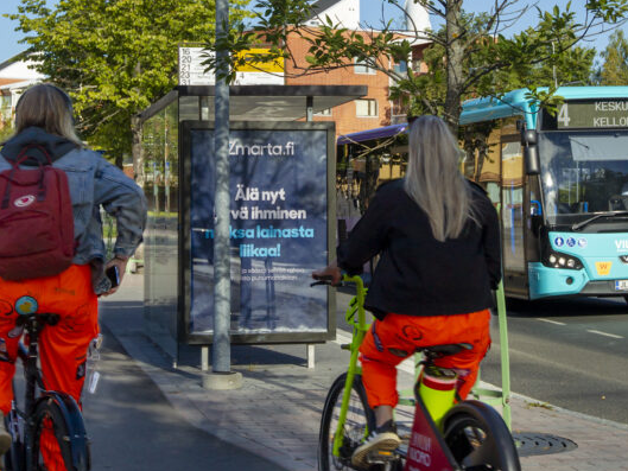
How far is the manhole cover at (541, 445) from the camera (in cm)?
790.2
